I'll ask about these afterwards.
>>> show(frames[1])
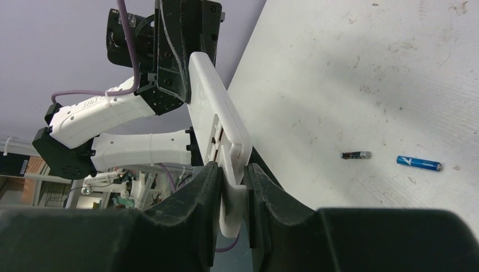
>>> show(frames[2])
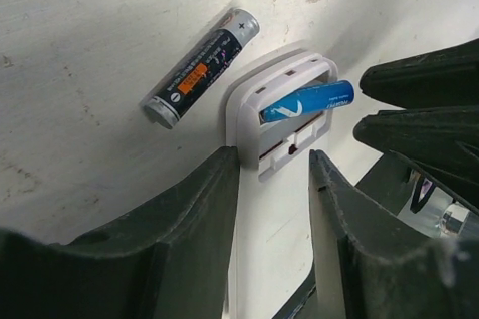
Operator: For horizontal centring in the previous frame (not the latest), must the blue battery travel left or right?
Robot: Left
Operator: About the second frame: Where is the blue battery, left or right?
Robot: Right
